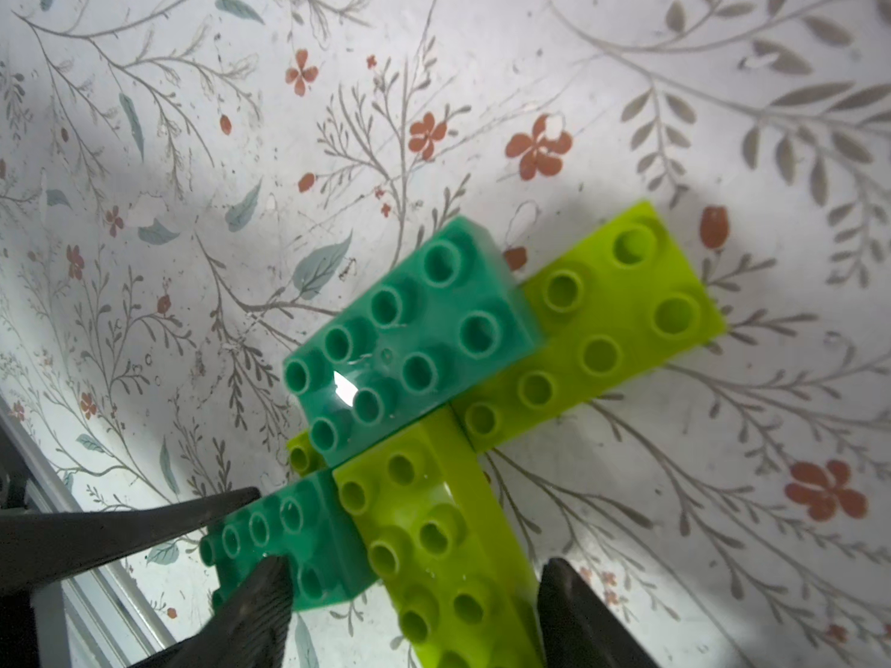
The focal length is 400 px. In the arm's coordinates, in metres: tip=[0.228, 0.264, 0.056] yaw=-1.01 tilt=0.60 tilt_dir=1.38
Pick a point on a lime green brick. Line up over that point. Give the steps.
Lime green brick: pixel (469, 647)
Spot straight below the gripper: (417, 583)
Gap right in the image ≈ 0.013 m
Gap up in the image ≈ -0.012 m
Image right, in the arm's axes = (cos(yaw), sin(yaw)) = (cos(-1.01), sin(-1.01)) = (0.532, -0.847)
Image up, in the arm's axes = (-sin(yaw), cos(yaw)) = (0.847, 0.532)
Move = gap right × image right + gap up × image up = 0.013 × (0.532, -0.847) + (-0.012) × (0.847, 0.532) = (-0.003, -0.017) m
New position = tip + move = (0.228, 0.264) + (-0.003, -0.017) = (0.225, 0.247) m
Length of the move = √((-0.003)² + (-0.017)²) = 0.017 m
Lined up before moving (within 0.02 m)? 0.017 < 0.02, so yes
